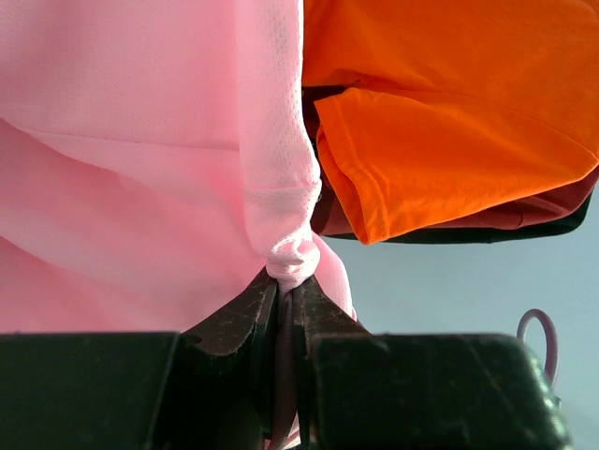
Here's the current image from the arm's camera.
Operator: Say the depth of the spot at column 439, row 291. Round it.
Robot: Depth: 69 cm.
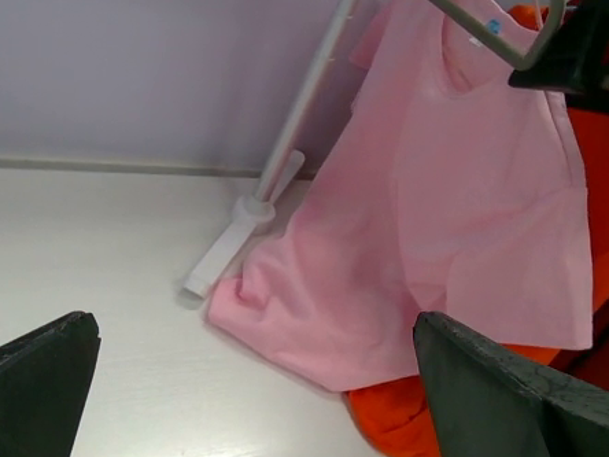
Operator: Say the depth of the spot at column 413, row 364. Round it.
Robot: Depth: 58 cm.
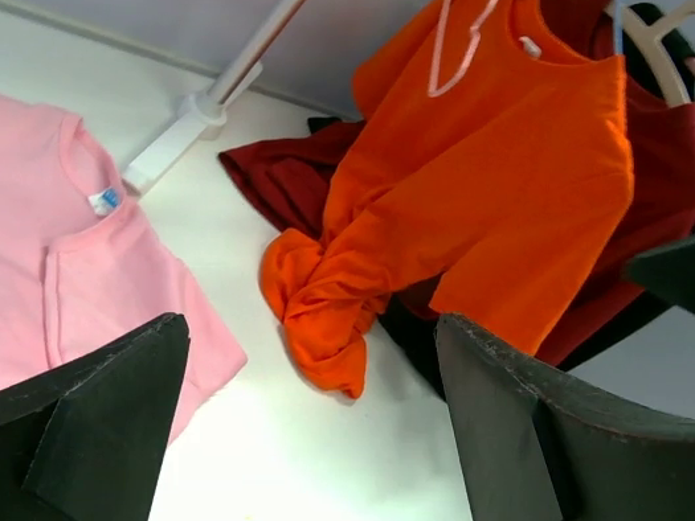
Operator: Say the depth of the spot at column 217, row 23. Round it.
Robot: Depth: 69 cm.
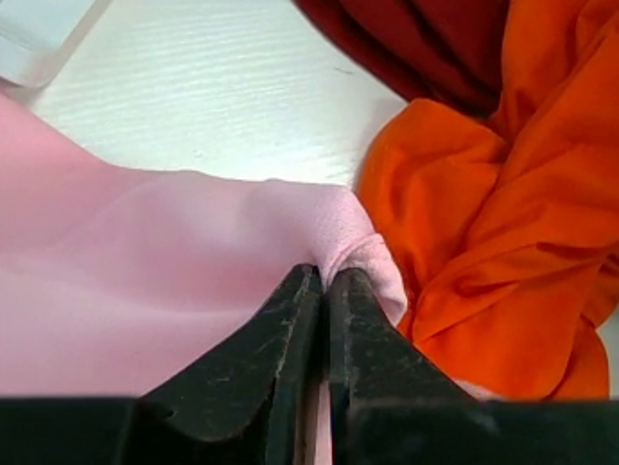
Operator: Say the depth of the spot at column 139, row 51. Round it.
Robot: Depth: 32 cm.
